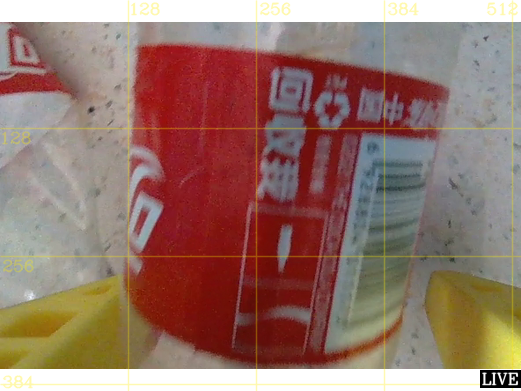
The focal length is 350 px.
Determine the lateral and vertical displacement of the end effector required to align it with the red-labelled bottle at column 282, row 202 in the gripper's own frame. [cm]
0.1 cm left, 4.6 cm up
